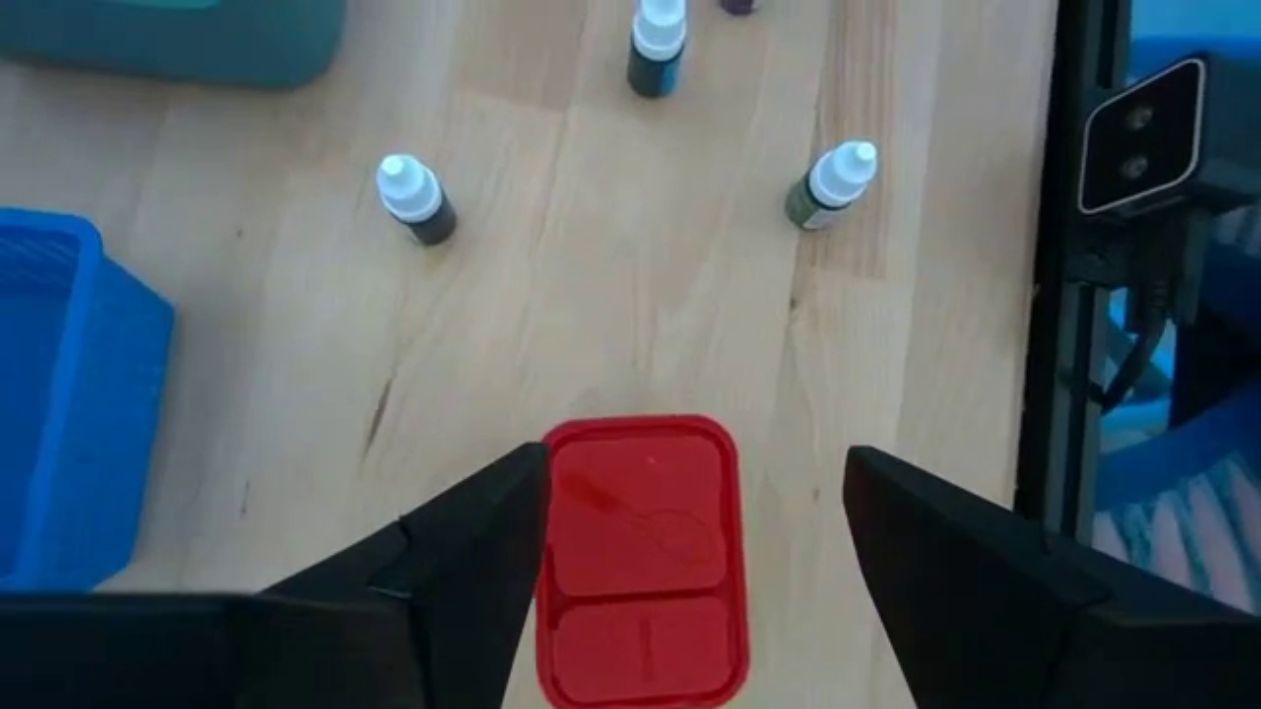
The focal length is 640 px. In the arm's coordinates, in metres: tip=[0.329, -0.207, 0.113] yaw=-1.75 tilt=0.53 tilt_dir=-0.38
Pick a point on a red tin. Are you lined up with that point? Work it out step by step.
Red tin: at (641, 562)
Where the gripper would land: (663, 472)
Error right in the image ≈ -0.006 m
Error up in the image ≈ -0.019 m
Image right, in the arm's axes = (cos(yaw), sin(yaw)) = (cos(-1.75), sin(-1.75)) = (-0.178, -0.984)
Image up, in the arm's axes = (-sin(yaw), cos(yaw)) = (0.984, -0.178)
Move = error right · image right + error up · image up = -0.006 · (-0.178, -0.984) + (-0.019) · (0.984, -0.178) = (-0.018, 0.009) m
Target = tip + move = (0.329, -0.207) + (-0.018, 0.009) = (0.311, -0.198) m
Distance to move = √((-0.018)² + 0.009²) = 0.02012 m
Lined up (within 0.02 m)? 0.02012 ≥ 0.02, so no
